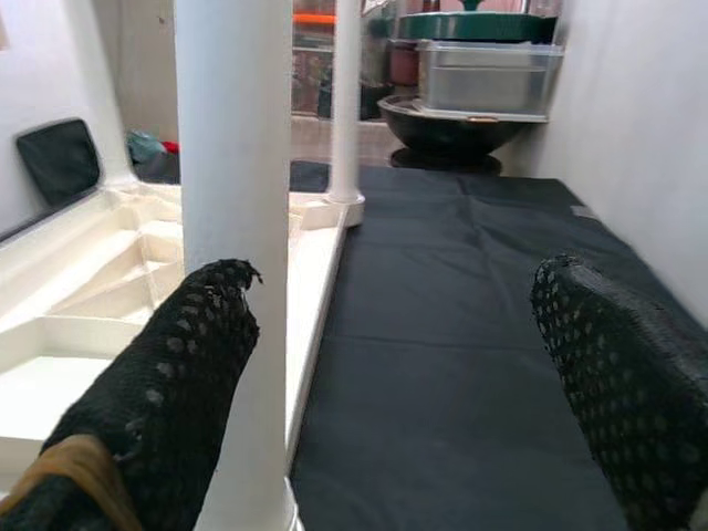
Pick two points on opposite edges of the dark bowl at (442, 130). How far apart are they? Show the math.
True size ≈ 28.7 cm
Edge pixels: (384, 116), (501, 144)
Size in pixels = √((501 − 384)² + (144 − 116)²) = 120 px
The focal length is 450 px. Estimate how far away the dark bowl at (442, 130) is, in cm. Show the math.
Distance from the camera = focal length × true size ÷ size in pixels = 450 × 28.7 ÷ 120 = 107.6 cm
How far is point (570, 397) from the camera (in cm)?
8.4
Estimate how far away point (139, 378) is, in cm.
6.2
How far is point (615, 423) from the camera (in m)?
0.071
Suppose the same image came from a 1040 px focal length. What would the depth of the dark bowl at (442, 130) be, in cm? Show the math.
Distance from the camera = focal length × true size ÷ size in pixels = 1040 × 28.7 ÷ 120 = 248.7 cm
